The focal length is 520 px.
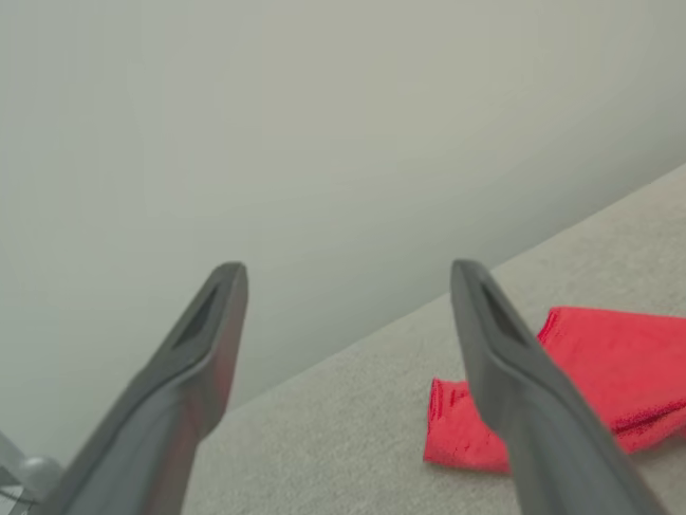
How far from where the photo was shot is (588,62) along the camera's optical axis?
62.6cm

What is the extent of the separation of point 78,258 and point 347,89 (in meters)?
0.34

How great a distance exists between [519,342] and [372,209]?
1.766ft

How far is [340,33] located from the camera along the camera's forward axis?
0.52 m

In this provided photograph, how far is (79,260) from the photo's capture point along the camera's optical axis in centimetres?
53.3

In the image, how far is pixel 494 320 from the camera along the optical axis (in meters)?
0.09

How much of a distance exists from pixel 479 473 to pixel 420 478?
35 millimetres

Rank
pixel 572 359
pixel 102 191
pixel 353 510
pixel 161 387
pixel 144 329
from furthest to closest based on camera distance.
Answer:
pixel 144 329, pixel 102 191, pixel 572 359, pixel 353 510, pixel 161 387

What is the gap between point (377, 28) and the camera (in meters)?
0.53

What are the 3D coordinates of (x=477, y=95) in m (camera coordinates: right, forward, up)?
(0.155, 0.597, 0.188)

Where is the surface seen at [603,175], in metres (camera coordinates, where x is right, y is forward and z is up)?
(0.359, 0.716, 0.114)

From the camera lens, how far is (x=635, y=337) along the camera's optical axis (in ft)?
1.11

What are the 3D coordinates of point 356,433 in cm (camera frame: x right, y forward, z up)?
(0.9, 35.6, -12.0)

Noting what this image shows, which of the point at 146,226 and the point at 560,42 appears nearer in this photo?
the point at 146,226

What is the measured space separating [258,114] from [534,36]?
32.9 cm

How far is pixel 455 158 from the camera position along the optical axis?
62.5 centimetres

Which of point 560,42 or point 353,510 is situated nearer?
point 353,510

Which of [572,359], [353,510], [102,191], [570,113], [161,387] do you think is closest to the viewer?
[161,387]

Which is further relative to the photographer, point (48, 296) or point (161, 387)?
point (48, 296)

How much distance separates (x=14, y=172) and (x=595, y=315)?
51.5 centimetres

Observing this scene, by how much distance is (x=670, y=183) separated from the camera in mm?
509

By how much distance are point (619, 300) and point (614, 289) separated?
0.02m

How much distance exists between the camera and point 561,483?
0.07 metres
